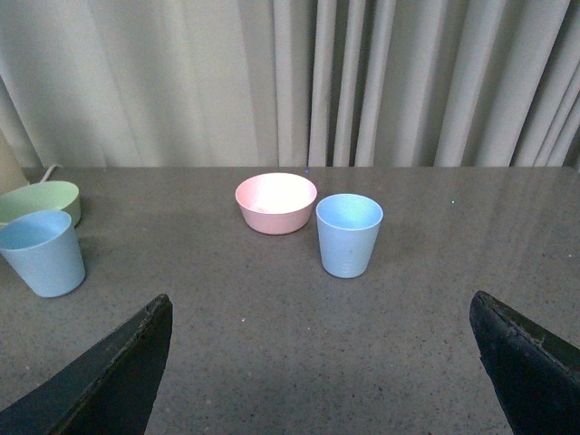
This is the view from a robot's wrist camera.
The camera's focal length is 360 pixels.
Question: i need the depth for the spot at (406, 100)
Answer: approx. 0.653 m

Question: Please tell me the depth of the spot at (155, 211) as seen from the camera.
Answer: approx. 0.585 m

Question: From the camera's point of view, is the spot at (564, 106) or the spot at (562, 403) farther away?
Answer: the spot at (564, 106)

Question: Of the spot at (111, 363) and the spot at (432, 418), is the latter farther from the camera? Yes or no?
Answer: yes

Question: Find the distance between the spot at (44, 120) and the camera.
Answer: approx. 0.691 m

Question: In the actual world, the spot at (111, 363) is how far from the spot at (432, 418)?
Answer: approx. 0.308 m

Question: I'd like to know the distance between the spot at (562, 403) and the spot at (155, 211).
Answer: approx. 0.585 m

